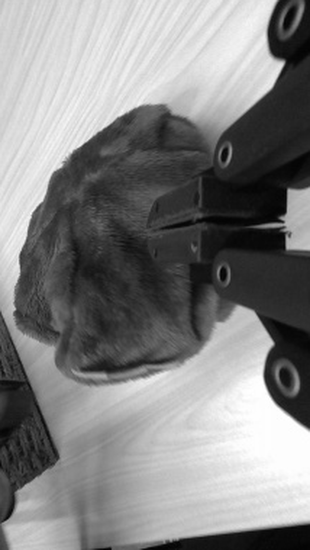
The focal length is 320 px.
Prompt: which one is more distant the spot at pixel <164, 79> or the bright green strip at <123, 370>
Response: spot at pixel <164, 79>

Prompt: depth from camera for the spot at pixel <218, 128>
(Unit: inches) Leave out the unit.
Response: 7.2

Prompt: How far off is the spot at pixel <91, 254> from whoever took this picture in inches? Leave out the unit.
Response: 5.7

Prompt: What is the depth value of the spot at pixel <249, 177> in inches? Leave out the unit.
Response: 2.6

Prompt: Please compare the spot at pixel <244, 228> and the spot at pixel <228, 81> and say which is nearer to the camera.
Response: spot at pixel <244, 228>

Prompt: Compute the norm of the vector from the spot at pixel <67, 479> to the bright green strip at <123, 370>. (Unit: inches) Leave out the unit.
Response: 11.4

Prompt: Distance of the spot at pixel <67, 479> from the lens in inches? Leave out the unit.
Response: 13.3

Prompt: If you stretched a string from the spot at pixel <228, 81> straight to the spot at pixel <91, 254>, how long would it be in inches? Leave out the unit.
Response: 5.0

